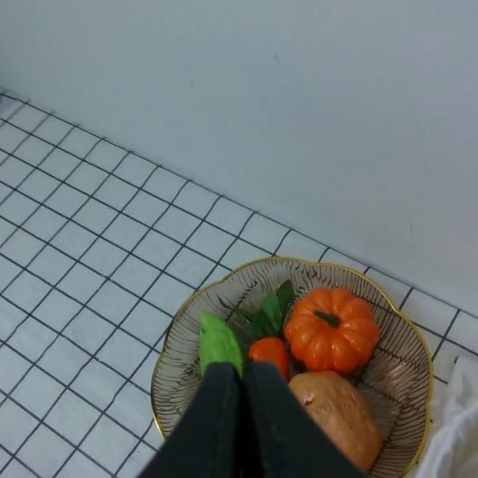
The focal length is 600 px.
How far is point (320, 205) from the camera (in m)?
0.564
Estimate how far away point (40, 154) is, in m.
0.829
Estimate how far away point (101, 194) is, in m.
0.762
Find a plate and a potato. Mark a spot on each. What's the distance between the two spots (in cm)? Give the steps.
Plate: at (412, 345), depth ≈ 52.6 cm
Potato: at (336, 414), depth ≈ 48.8 cm
Difference in the image plane ≈ 8.9 cm
Depth difference = 52.6 - 48.8 = 3.8 cm
Straight-line distance = sqrt(difference in the image plane^2 + depth difference^2) = sqrt(8.9^2 + 3.8^2) = 9.7 cm
